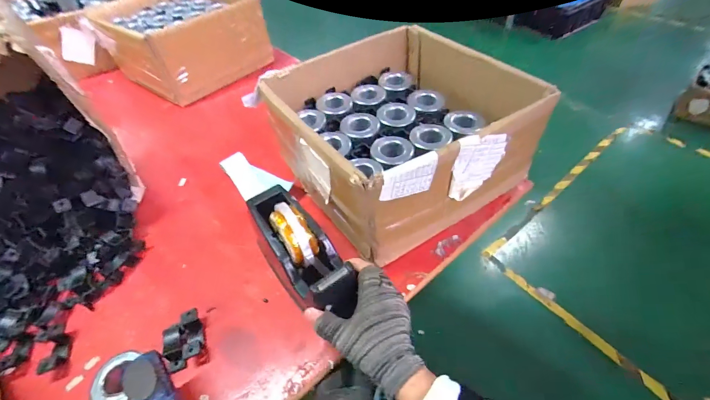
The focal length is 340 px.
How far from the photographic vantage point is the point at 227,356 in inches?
16.62

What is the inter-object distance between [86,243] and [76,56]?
76.7 centimetres

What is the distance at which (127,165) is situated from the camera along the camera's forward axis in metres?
0.581

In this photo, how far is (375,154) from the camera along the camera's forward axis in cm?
48.4

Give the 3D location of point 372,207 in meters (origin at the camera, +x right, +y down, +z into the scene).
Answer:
(0.020, 0.009, 0.388)

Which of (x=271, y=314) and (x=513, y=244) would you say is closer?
(x=271, y=314)

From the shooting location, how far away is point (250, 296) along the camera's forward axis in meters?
0.479

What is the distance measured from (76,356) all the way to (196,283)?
0.163 metres

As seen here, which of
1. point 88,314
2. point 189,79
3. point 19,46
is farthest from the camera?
point 189,79

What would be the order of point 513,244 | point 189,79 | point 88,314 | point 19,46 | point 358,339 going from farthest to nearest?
point 513,244
point 189,79
point 88,314
point 19,46
point 358,339

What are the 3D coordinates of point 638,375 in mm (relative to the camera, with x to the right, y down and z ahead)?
(943, 583, 1125)

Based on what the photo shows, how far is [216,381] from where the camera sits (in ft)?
1.327

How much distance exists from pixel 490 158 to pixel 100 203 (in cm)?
59.0

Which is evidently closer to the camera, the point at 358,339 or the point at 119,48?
the point at 358,339

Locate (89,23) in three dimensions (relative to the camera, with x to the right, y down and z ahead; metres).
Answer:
(-0.715, -0.474, 0.911)

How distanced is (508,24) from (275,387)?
110.22 inches

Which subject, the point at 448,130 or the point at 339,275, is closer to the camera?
the point at 339,275

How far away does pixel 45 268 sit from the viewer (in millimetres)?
496

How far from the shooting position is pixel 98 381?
383mm

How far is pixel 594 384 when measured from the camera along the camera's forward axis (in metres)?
1.205

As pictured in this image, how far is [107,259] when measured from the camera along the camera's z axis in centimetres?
52.0

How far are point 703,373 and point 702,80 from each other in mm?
1344

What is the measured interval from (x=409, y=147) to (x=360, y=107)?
0.138 m
